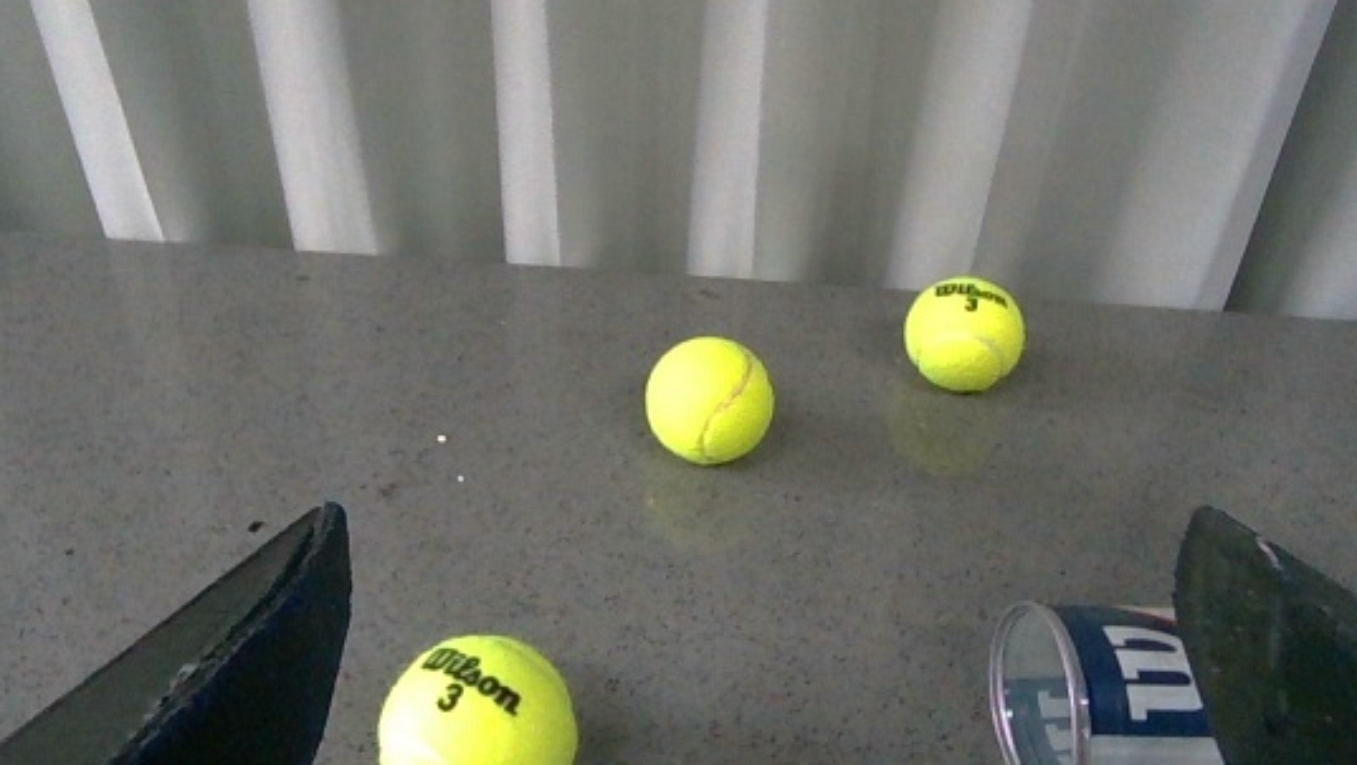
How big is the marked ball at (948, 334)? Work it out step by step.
Physical size ≈ 6.8 cm
Endpoints: (905, 334), (1024, 334)
Size in the image = 1024 − 905 = 119 px
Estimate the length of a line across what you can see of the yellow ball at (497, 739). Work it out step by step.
Physical size ≈ 6.5 cm
Endpoints: (378, 739), (575, 739)
Size in the image = 575 − 378 = 197 px
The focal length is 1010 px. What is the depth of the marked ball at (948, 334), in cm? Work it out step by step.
Distance from the camera = focal length × physical size / size in the image = 1010 × 6.8 / 119 = 57.7 cm
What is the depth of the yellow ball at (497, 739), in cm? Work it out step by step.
Distance from the camera = focal length × physical size / size in the image = 1010 × 6.5 / 197 = 33.3 cm
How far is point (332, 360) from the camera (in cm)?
60.6
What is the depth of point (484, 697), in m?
0.33
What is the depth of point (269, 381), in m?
0.58
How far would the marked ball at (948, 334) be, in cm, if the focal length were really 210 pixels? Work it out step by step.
Distance from the camera = focal length × physical size / size in the image = 210 × 6.8 / 119 = 12.0 cm
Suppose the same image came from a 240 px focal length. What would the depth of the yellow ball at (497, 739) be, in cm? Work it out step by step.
Distance from the camera = focal length × physical size / size in the image = 240 × 6.5 / 197 = 7.9 cm
